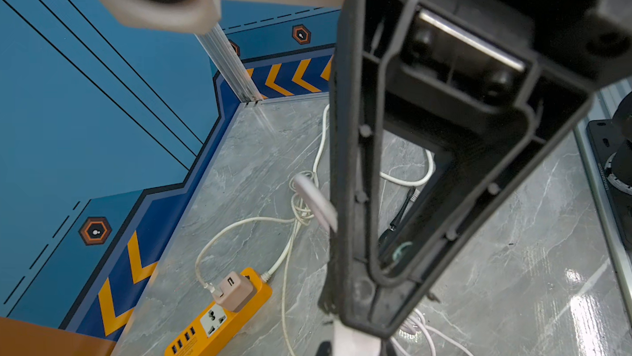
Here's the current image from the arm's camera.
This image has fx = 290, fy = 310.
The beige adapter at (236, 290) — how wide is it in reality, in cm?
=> 4.4 cm
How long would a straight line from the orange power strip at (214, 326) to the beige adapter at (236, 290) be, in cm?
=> 7.4 cm
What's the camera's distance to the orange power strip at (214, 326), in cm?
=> 42.2 cm
